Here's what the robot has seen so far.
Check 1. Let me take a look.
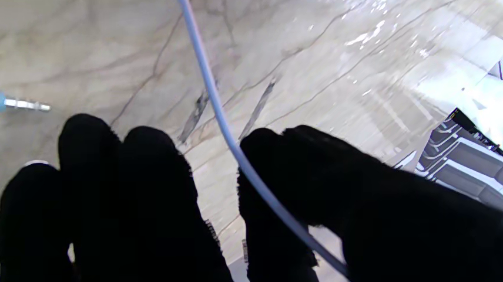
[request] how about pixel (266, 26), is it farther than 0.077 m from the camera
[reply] yes
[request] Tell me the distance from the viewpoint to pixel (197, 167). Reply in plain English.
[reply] The depth is 0.212 m.
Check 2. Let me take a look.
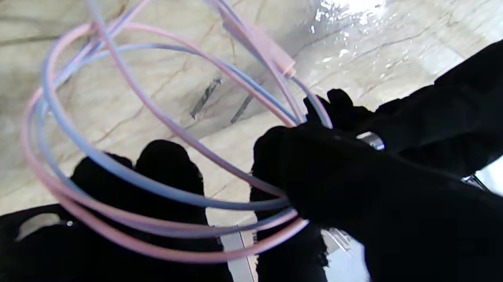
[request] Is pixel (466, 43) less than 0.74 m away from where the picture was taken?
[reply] yes
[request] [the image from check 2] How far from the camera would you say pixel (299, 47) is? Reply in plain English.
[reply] Estimated at 0.291 m.
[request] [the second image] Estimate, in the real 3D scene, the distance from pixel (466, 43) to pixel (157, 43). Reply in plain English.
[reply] ~0.561 m
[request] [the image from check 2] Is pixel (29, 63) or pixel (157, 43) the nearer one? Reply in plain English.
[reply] Pixel (29, 63) is closer.
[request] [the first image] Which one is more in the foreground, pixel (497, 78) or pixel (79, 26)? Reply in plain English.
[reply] Pixel (79, 26) is the nearer one.
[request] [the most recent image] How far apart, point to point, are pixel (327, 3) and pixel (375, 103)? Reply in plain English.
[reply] About 0.301 m.
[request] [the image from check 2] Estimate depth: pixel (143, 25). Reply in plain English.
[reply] It's roughly 0.178 m from the lens.
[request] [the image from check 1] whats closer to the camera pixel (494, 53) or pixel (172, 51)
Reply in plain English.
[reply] I'd say pixel (172, 51).
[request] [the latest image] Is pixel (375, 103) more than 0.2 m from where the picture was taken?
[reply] yes
